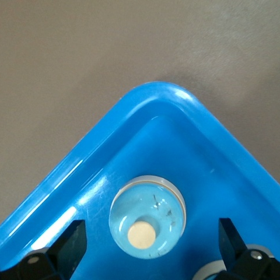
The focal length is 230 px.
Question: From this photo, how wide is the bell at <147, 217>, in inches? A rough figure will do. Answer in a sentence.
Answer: Width-wise, the bell at <147, 217> comes in at 2 in.

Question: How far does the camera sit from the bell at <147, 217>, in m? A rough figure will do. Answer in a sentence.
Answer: The z-distance from the camera to the bell at <147, 217> is 0.16 m.

